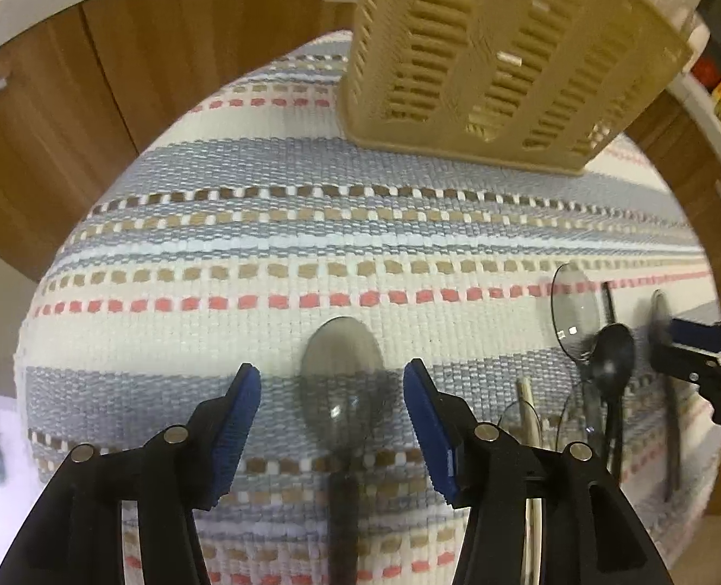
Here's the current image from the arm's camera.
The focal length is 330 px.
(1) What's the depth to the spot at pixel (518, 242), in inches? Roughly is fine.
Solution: 7 in or so.
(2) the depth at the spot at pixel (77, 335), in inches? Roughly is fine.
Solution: It's about 5 in away.
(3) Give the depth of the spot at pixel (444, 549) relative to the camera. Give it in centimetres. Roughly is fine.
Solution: Approximately 12 cm.
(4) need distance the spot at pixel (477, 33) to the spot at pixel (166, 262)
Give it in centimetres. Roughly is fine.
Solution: About 17 cm.
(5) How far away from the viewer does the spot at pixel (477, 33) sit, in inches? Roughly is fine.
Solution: Roughly 4 in from the viewpoint.
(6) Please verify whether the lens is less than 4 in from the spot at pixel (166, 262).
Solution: No.
